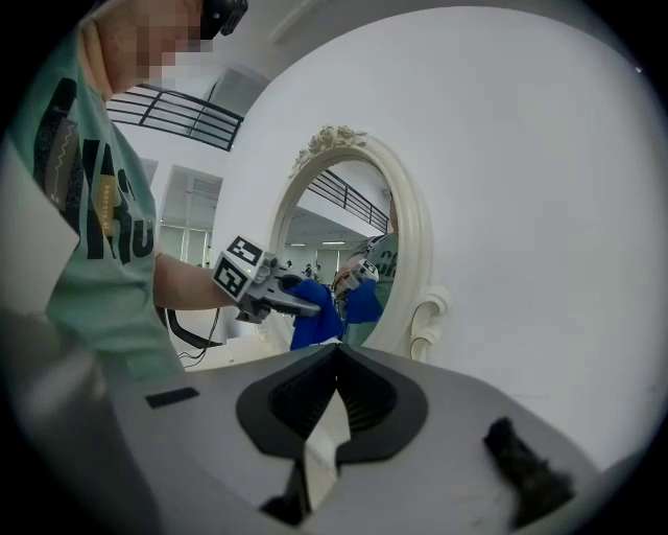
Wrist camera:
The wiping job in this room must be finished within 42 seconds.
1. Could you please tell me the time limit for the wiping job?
42 seconds
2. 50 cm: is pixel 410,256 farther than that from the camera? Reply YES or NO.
NO
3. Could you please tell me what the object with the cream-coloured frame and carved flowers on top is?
It is an ornate mirror.
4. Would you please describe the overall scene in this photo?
A person in a light green printed shirt is in a bright indoor space with white walls and a black railing above. A gripper device with black-and-white square markers is holding something blue in front of an ornate framed piece. The dark jaws of another gripper are visible in the foreground.
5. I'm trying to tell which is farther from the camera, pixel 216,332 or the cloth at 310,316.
Pixel 216,332
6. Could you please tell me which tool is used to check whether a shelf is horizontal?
A spirit level
